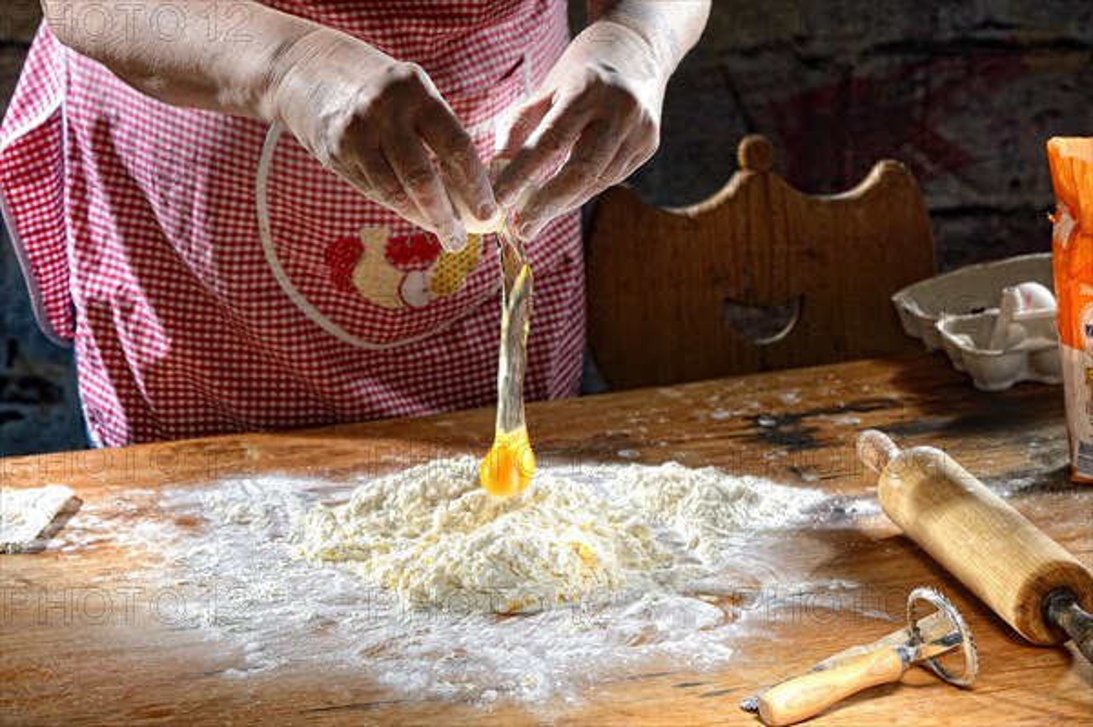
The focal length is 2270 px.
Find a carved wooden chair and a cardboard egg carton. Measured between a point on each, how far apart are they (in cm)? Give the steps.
Carved wooden chair: pixel (751, 274), depth: about 228.4 cm
Cardboard egg carton: pixel (964, 292), depth: about 211.6 cm
Difference in the image plane: about 18.5 cm
Depth difference = 228.4 - 211.6 = 16.8 cm
Straight-line distance = sqrt(difference in the image plane^2 + depth difference^2) = sqrt(18.5^2 + 16.8^2) = 25.0 cm
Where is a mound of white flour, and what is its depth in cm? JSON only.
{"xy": [534, 534], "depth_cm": 160.7}
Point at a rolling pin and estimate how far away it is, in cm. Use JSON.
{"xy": [984, 542], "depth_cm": 153.8}
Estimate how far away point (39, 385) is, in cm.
256.4
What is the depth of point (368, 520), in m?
1.699
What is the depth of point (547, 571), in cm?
158.0
